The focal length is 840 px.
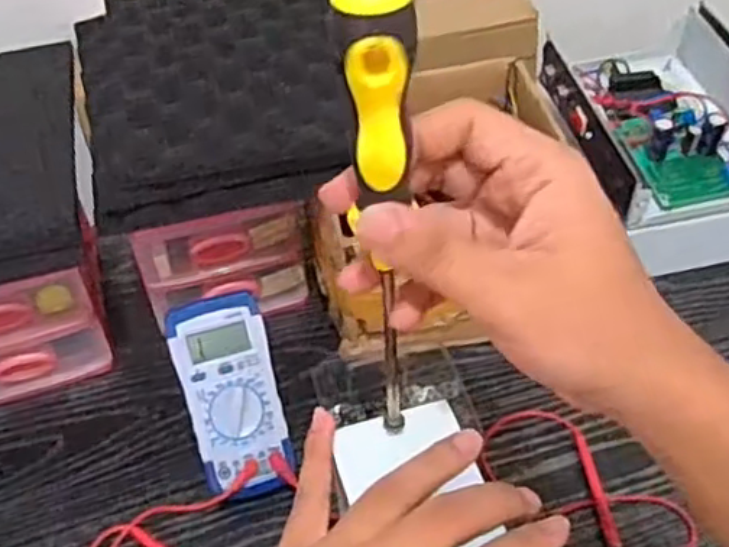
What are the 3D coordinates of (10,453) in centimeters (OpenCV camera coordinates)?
(-27.7, 14.0, 65.5)

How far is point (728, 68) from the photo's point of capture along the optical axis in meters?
0.75

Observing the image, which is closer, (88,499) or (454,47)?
(88,499)

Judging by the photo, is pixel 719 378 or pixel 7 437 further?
pixel 7 437

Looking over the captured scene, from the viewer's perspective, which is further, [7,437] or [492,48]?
[492,48]

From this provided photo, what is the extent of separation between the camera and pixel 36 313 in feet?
2.03

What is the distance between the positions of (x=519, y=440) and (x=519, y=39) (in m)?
0.58

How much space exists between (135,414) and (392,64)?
19.05 inches

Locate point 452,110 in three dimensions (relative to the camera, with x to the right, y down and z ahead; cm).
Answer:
(3.3, -6.2, 31.9)

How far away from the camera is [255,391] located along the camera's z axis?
23.39 inches

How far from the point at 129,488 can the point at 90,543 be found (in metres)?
0.05

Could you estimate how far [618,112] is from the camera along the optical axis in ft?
2.44

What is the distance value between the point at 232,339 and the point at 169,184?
4.73 inches

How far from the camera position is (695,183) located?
70.5cm

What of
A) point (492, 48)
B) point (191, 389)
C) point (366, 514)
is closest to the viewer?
point (366, 514)

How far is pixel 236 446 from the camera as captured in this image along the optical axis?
0.59 meters

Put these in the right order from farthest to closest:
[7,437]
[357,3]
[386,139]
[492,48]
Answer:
[492,48], [7,437], [386,139], [357,3]

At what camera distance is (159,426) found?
66.3 cm

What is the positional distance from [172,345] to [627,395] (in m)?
0.36

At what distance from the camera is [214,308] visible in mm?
597

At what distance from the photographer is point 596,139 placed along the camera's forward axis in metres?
0.70

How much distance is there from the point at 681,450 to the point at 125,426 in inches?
18.33

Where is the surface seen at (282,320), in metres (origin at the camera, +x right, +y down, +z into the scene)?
(-0.067, 0.038, 0.683)
